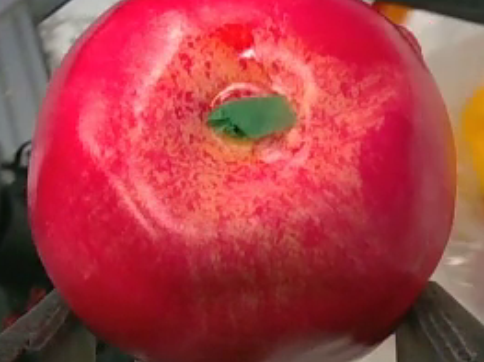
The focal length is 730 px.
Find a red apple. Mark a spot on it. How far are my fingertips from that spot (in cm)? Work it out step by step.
Where the fingertips would meet: pixel (251, 292), depth ≈ 14.9 cm
Red apple: pixel (245, 164), depth ≈ 10.4 cm
Ahead = object depth − fingertip depth = 10.4 − 14.9 = -4.5 cm
Right of the fingertips ≈ 0.1 cm
Down from the fingertips ≈ -2.4 cm
Total distance = √(ahead² + right² + down²) = √((-4.5)² + 0.1² + (-2.4)²) = 5.1 cm
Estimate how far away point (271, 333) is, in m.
0.11
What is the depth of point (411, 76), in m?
0.11
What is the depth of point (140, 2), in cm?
11.2
